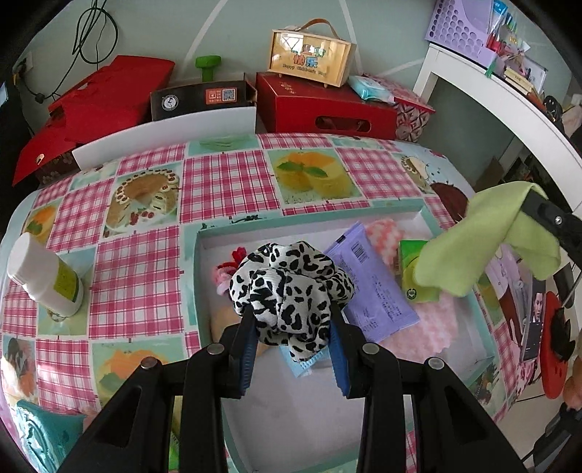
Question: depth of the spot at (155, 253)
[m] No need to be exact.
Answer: 0.22 metres

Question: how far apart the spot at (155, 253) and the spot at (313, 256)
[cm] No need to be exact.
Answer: 19 centimetres

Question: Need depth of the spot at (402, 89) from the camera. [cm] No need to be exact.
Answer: 53 centimetres

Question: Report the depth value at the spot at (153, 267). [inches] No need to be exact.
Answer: 8 inches

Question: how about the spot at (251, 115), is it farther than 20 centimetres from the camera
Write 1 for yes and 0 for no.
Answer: 1

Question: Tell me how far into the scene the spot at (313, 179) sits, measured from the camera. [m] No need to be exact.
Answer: 0.30 metres

